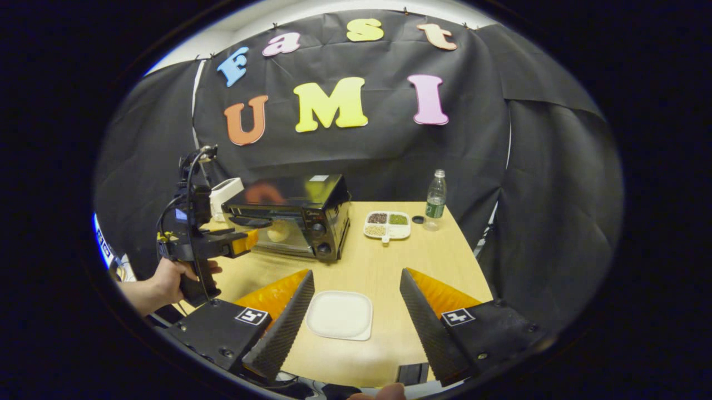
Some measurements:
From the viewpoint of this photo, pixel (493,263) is 73.9 cm away.
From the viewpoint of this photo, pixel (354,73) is 62.7 cm away.
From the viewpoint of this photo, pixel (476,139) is 66.9 cm away.
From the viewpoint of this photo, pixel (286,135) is 79.3 cm away.
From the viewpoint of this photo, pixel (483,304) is 6.6 cm away.
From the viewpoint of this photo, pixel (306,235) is 42.7 cm away.
